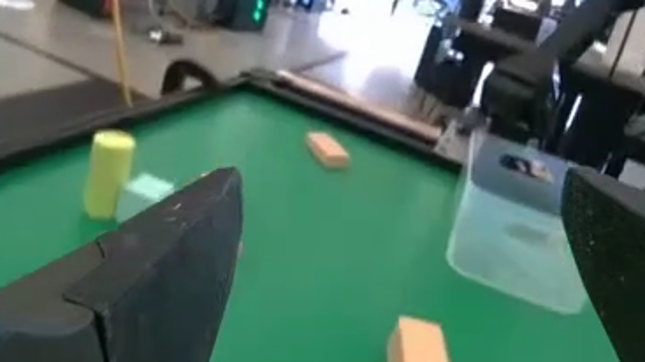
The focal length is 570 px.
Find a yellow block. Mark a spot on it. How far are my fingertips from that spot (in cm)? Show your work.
Where the fingertips would meet: at (400, 201), depth ≈ 11.0 cm
Yellow block: at (115, 143), depth ≈ 41.3 cm
Ahead = object depth - fingertip depth = 41.3 - 11.0 = 30.3 cm
Right of the fingertips ≈ -17.9 cm
Down from the fingertips ≈ 1.1 cm
Total distance = sqrt(ahead^2 + right^2 + down^2) = sqrt(30.3^2 + (-17.9)^2 + 1.1^2) = 35.2 cm
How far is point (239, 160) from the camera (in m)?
0.591
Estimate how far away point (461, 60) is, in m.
1.305
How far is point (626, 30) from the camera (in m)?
1.117
